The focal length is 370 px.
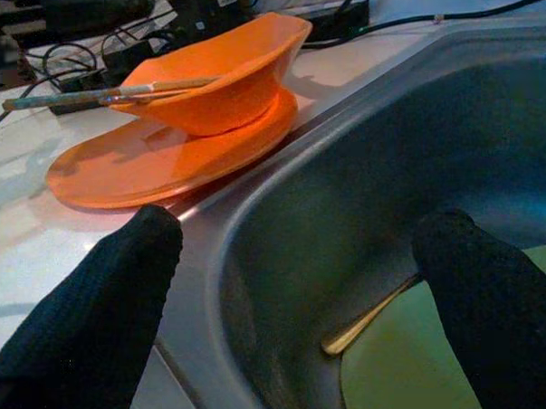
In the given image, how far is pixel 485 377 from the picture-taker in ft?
0.234

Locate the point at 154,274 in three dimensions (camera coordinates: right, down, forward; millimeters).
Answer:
(-27, 16, 83)

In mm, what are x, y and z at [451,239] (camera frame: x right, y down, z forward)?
(43, 8, 86)

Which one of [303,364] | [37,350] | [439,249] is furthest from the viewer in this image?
[303,364]

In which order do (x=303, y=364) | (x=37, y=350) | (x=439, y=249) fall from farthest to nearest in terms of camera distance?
(x=303, y=364) → (x=439, y=249) → (x=37, y=350)

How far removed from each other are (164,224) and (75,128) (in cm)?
50.5

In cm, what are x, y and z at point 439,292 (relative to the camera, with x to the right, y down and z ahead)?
(4.0, 2.1, 8.6)

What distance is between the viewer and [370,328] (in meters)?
0.306

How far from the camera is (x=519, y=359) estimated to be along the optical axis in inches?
2.45

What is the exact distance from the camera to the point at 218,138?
309 mm

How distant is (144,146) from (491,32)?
13.95 inches

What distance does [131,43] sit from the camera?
557 mm

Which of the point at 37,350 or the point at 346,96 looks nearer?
the point at 37,350

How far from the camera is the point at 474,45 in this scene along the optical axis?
342 millimetres

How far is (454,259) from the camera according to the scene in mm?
83

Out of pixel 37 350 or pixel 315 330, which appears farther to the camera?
pixel 315 330

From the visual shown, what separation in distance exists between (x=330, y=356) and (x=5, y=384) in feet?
0.943

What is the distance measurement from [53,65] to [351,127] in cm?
69.8

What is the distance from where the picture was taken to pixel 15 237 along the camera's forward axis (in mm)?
284

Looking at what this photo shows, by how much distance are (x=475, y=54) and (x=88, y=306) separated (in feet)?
1.239

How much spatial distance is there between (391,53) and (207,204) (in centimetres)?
27.9

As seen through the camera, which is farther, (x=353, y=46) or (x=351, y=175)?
(x=353, y=46)

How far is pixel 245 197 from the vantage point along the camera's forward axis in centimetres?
23.7
